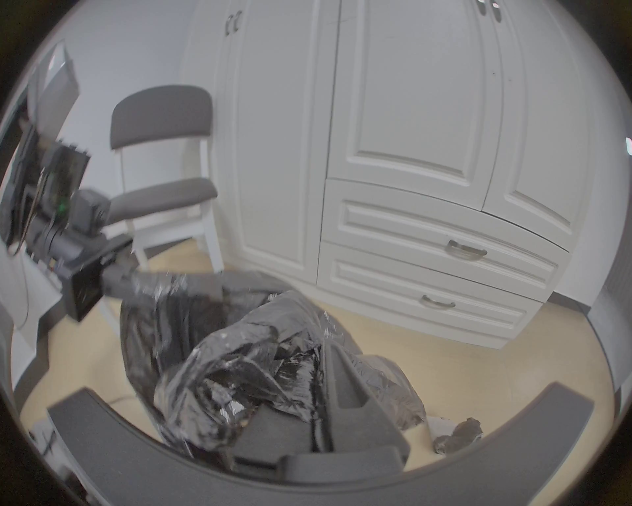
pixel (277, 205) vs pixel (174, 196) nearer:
pixel (174, 196)
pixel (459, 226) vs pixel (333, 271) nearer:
pixel (459, 226)
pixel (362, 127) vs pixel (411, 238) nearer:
pixel (362, 127)
